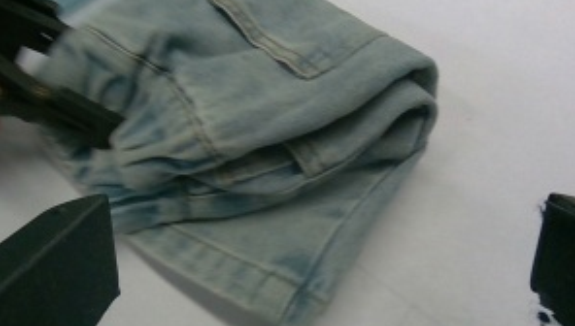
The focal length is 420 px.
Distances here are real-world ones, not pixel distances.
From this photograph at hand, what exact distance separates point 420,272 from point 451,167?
0.064 meters

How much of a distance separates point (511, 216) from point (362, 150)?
0.087m

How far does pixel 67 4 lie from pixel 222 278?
0.903ft

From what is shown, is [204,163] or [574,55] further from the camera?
[574,55]

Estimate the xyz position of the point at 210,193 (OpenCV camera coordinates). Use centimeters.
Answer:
(-3.7, 1.5, 20.5)

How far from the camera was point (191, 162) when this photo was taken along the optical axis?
181mm

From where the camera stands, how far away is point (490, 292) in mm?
192

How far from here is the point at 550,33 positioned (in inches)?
11.24

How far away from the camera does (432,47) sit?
0.941ft

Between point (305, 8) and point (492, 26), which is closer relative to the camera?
point (305, 8)

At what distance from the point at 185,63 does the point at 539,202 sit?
7.62 inches

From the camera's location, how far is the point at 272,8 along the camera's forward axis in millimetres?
248

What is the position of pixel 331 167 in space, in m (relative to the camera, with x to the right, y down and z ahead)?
(0.020, 0.002, 0.197)

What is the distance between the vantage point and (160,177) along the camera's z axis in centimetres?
18.8

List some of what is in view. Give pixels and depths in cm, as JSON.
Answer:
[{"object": "jeans", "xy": [261, 125], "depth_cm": 18.2}]

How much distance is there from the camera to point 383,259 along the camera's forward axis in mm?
205

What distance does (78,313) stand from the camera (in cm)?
7.4
